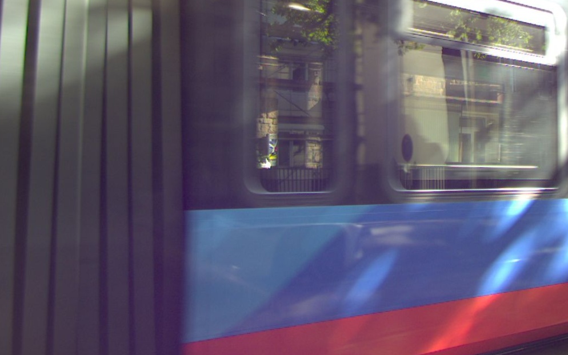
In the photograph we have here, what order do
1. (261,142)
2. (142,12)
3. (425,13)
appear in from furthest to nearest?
(425,13), (261,142), (142,12)

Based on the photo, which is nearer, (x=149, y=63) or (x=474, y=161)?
(x=149, y=63)

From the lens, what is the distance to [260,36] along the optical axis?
9.27 ft

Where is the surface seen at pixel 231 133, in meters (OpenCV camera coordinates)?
(-0.25, -0.21, 2.77)

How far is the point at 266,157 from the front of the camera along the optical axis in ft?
8.92

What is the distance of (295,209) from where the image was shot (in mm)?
2883

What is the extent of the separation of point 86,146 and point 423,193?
1.72m

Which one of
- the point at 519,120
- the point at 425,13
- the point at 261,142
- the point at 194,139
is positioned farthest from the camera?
the point at 519,120

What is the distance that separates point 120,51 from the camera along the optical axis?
238cm

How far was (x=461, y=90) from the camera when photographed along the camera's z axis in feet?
10.6

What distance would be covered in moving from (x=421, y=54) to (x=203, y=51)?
118 cm

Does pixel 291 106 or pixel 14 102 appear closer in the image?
pixel 14 102

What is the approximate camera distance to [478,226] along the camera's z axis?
3.34 metres

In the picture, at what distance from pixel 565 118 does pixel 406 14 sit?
5034mm

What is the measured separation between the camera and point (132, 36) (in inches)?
97.2

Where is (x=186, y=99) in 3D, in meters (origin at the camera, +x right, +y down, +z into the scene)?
(-0.45, -0.35, 2.68)

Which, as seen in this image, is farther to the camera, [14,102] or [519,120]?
[519,120]

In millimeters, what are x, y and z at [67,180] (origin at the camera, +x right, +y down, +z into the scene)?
(-843, 6, 2321)

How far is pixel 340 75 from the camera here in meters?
2.90

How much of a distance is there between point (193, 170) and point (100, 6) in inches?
29.6

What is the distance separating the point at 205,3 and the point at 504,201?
2.12 metres

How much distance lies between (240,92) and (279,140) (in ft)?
0.97

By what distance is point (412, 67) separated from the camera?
3.17 meters
